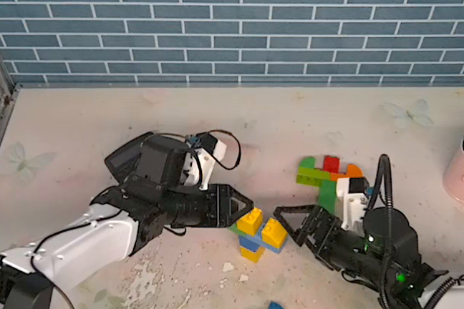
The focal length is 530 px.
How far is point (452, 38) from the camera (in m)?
1.169
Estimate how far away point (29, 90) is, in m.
1.235
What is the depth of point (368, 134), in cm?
115.0
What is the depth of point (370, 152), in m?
1.118
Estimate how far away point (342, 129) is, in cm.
115.5
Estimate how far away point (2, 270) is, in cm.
49.3
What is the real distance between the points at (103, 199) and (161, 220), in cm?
8.5
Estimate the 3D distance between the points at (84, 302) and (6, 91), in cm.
59.4
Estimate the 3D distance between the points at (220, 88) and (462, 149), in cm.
55.8
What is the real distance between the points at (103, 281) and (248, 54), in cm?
58.2
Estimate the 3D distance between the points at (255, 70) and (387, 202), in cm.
64.4
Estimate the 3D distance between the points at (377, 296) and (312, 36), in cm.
62.7
